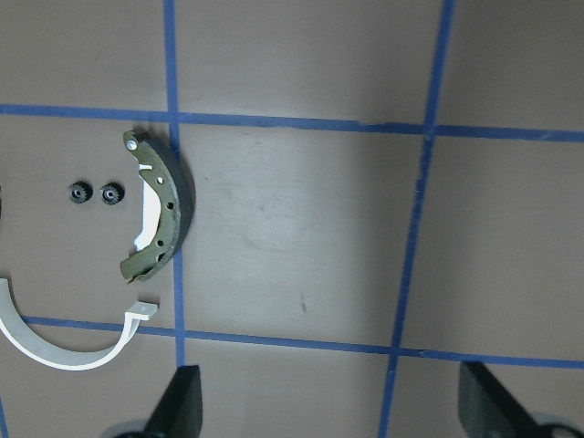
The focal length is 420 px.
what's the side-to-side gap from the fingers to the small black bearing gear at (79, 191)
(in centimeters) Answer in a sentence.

For the fingers to line up with the small black bearing gear at (79, 191), the hand should shift 24.3 centimetres to the left.

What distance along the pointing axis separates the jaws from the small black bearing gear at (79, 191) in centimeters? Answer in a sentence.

The approach depth from the fingertips to the small black bearing gear at (79, 191) is about 29.7 centimetres.

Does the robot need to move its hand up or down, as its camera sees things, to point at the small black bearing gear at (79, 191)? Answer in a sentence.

In the camera picture, the vertical way to aim at the small black bearing gear at (79, 191) is up.

